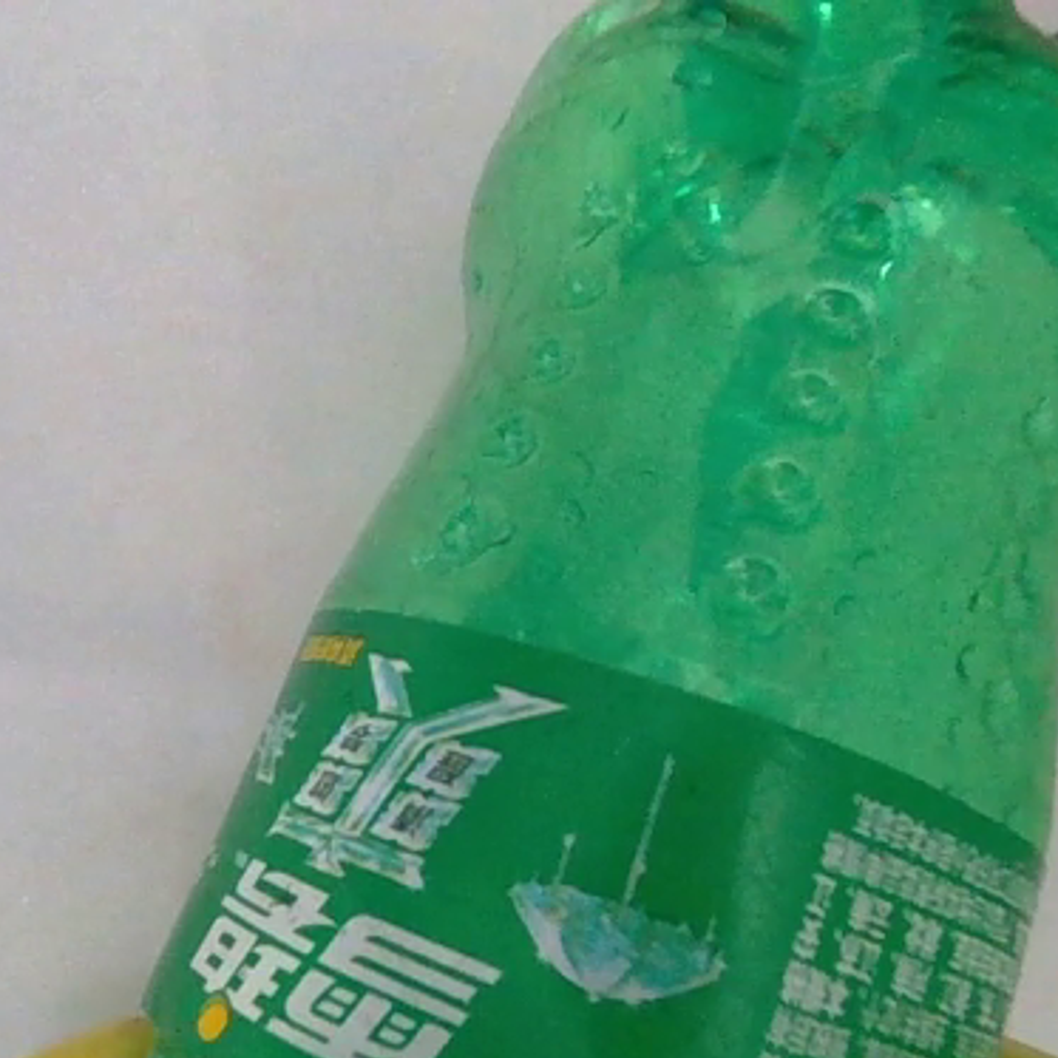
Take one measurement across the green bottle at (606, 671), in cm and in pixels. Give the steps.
Physical size ≈ 5.2 cm
Edge pixels: (326, 596), (1049, 790)
Apparent size = √((1049 − 326)² + (790 − 596)²) = 749 px
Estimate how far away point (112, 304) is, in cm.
12.6
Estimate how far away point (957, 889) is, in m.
0.069
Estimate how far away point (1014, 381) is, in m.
0.073
